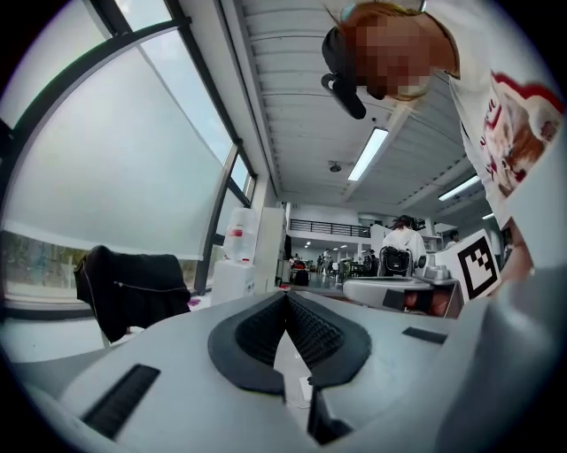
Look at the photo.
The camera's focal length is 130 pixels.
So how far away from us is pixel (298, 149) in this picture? approx. 239 centimeters
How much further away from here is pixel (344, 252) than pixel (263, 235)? approx. 305 centimeters
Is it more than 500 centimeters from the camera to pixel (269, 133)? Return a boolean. false
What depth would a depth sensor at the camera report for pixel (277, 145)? approx. 234 centimeters
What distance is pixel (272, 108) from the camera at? approx. 159 centimeters
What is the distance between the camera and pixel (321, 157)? approx. 248 centimeters
